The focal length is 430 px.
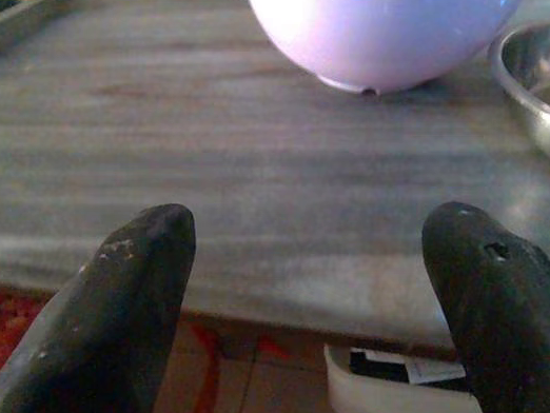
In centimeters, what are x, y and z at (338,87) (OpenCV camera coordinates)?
(3.3, -6.0, 21.8)

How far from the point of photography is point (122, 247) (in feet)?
0.244

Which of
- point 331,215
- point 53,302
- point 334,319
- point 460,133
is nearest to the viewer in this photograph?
point 53,302

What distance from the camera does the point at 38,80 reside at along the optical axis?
246mm

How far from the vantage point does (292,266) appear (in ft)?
0.461

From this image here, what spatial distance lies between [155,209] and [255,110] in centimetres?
12.6

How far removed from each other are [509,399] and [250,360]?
80.1 cm

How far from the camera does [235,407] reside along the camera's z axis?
76.9cm

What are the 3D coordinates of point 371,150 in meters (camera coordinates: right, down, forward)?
(0.041, -0.024, 0.181)

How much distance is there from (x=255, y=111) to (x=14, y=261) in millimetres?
119

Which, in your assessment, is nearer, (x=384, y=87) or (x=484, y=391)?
(x=484, y=391)

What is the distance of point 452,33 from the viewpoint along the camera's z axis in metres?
0.171

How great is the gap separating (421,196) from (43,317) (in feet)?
0.438

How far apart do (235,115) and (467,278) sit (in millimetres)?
151

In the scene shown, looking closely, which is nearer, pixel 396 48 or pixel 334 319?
pixel 334 319

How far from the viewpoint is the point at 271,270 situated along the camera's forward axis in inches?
5.50

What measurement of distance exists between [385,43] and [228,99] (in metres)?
0.083

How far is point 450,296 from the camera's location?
8.6 centimetres

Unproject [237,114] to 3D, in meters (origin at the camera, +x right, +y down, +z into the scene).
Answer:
(-0.018, -0.045, 0.208)

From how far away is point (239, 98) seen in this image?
0.218 meters

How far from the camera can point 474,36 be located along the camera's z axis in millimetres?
176

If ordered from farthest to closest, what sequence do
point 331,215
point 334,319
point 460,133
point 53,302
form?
point 460,133 > point 331,215 > point 334,319 > point 53,302

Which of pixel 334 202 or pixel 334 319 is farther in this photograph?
pixel 334 202
